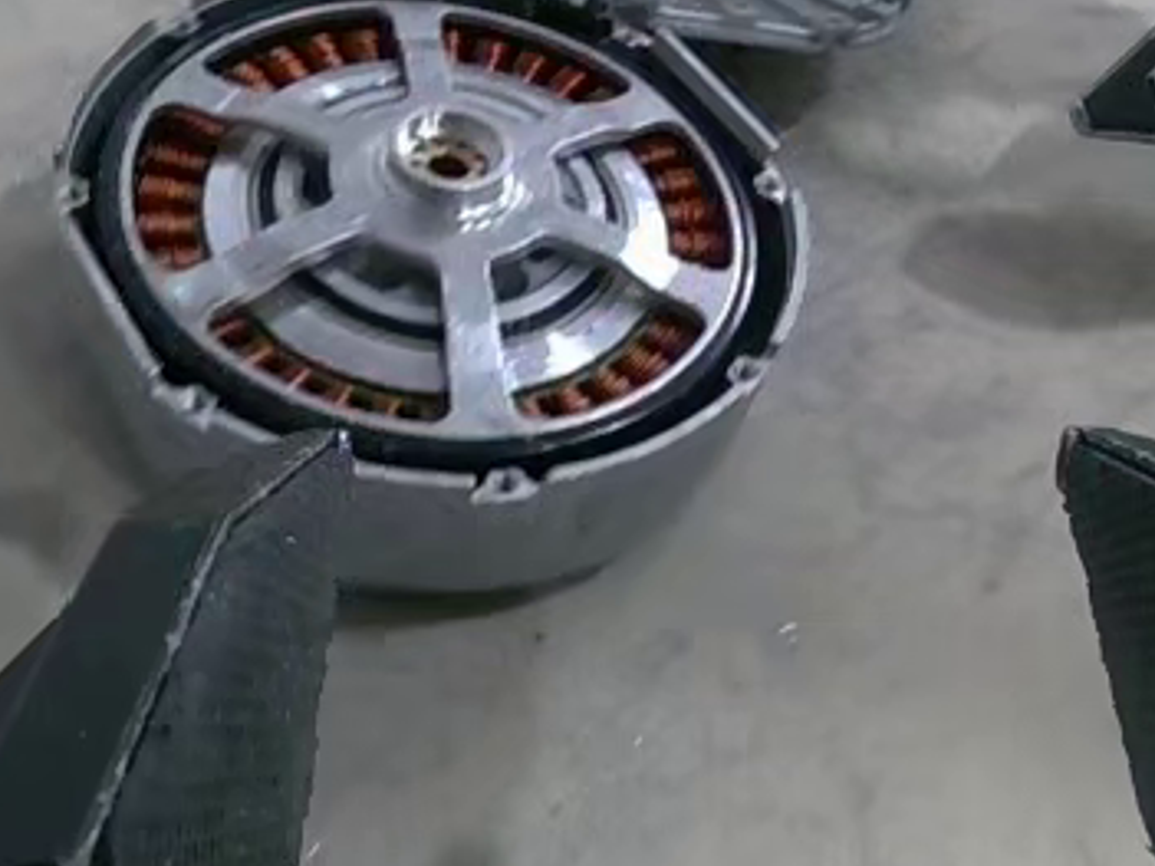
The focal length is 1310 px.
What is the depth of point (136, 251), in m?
0.132
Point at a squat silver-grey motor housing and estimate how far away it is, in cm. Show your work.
Position in the image: (426, 258)
Edges: (107, 67), (726, 436)
Size in pixels = √((726 - 107)² + (436 - 67)²) = 721 px
Real size ≈ 8.3 cm
Depth = focal length · real size / size in pixels = 1310 · 8.3 / 721 = 15.1 cm
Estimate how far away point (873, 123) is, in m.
0.221
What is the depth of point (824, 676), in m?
0.149
